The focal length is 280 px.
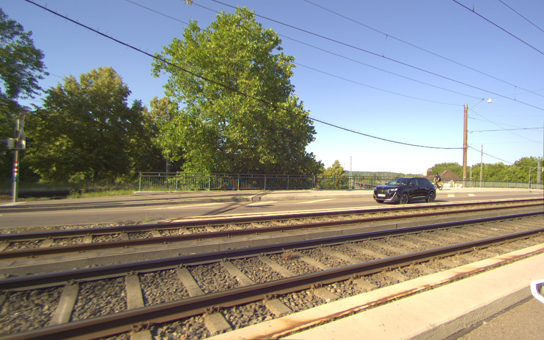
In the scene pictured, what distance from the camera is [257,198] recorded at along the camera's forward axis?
17.1 m

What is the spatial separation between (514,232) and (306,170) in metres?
18.9

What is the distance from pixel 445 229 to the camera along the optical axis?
7.21 meters

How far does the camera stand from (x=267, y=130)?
70.6 feet

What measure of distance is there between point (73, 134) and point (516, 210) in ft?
104

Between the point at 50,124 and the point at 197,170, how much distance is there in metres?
15.8

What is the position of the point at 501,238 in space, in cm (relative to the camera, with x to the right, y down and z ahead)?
(505, 142, 619)

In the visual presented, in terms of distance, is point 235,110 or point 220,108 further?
point 235,110

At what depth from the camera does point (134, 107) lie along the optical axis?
97.8ft

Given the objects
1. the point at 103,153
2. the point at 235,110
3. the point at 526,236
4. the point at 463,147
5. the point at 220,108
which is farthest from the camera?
the point at 463,147

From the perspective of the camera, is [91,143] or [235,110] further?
[91,143]

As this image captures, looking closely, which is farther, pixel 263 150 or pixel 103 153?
pixel 103 153

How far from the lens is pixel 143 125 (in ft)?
116

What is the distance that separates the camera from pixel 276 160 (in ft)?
73.5

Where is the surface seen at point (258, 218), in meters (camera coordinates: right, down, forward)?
(-0.46, 1.32, 8.32)

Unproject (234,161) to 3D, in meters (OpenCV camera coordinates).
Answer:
(-2.93, -0.79, 20.76)

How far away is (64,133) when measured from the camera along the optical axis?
28864mm

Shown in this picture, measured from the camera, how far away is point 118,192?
57.2ft

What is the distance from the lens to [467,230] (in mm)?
7305

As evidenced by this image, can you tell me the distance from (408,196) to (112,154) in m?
27.6

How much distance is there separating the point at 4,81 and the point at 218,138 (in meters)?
16.4

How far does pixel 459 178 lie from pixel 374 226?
37815mm

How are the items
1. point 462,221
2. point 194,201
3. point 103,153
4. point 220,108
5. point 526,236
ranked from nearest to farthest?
1. point 526,236
2. point 462,221
3. point 194,201
4. point 220,108
5. point 103,153
